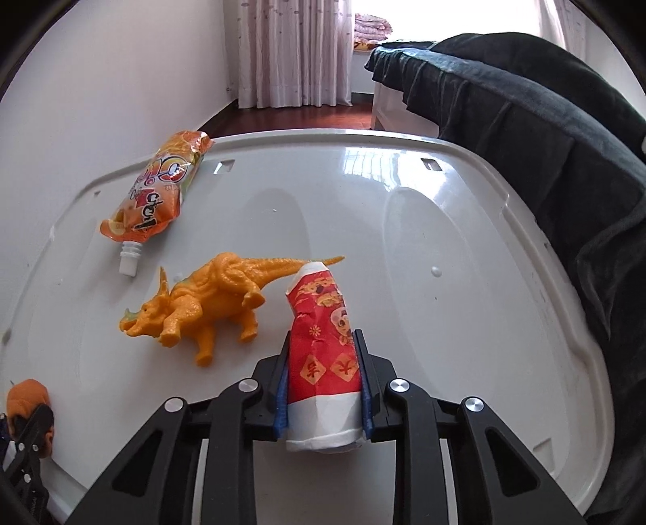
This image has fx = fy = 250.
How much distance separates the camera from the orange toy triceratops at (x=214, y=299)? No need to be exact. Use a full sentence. In this image, the depth of the orange toy triceratops at (x=214, y=299) is roughly 113 mm.
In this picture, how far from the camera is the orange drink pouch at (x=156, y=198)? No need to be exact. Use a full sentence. The orange drink pouch at (x=156, y=198) has a depth from the camera of 160 mm.
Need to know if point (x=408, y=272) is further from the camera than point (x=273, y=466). yes
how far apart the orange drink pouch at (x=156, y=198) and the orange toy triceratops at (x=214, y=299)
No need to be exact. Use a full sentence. The segment joining the orange drink pouch at (x=156, y=198) and the orange toy triceratops at (x=214, y=299) has a length of 123 mm.
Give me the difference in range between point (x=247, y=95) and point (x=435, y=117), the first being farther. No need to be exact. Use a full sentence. Along the optical axis, point (x=247, y=95) is offset behind point (x=435, y=117) by 907 mm.
